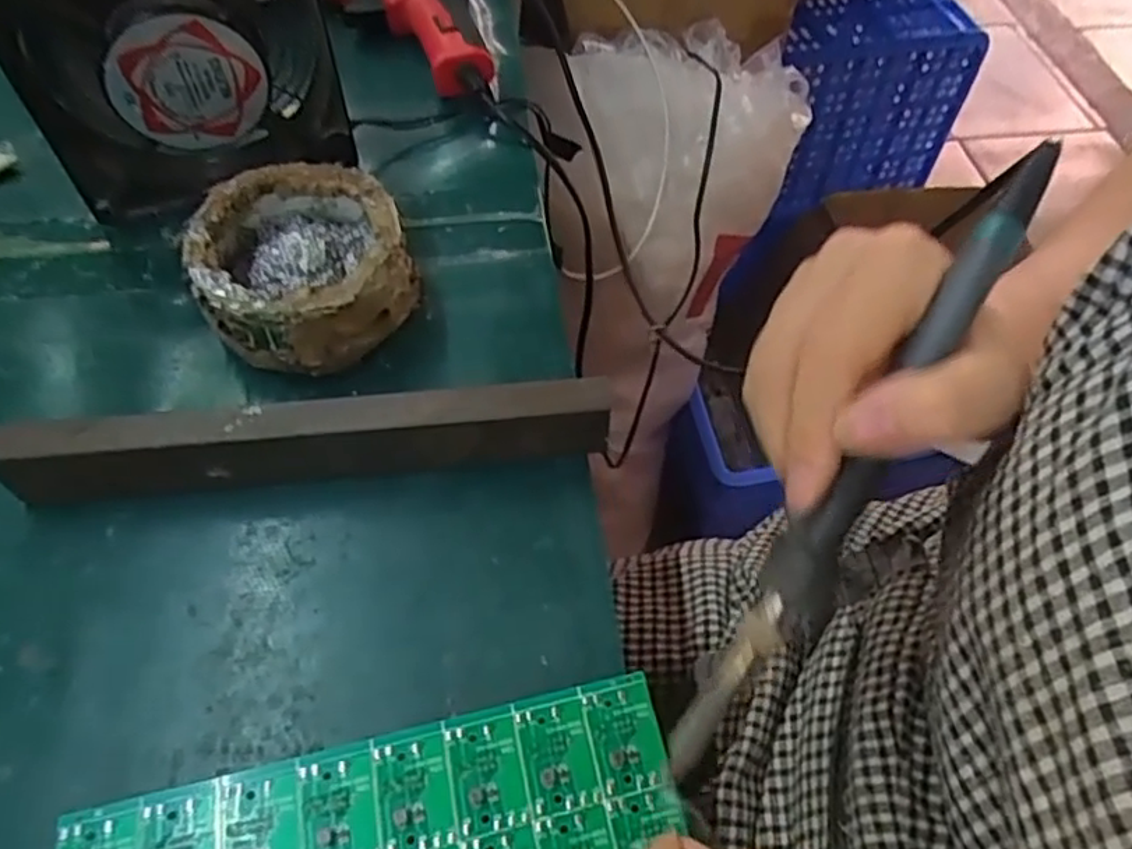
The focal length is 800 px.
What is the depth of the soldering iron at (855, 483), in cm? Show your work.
Edge pixels: (1032, 154), (678, 788)
Actual span across the line of sight ≈ 19.7 cm
Span in the image = sqrt((1032 - 678)^2 + (788 - 154)^2) = 726 px
Distance = focal length * actual span / span in the image = 800 * 19.7 / 726 = 21.7 cm
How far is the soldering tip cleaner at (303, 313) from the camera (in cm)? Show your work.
Edge pixels: (182, 265), (416, 265)
Actual span across the line of sight ≈ 9.7 cm
Span in the image = 416 - 182 = 234 px
Distance = focal length * actual span / span in the image = 800 * 9.7 / 234 = 33.2 cm
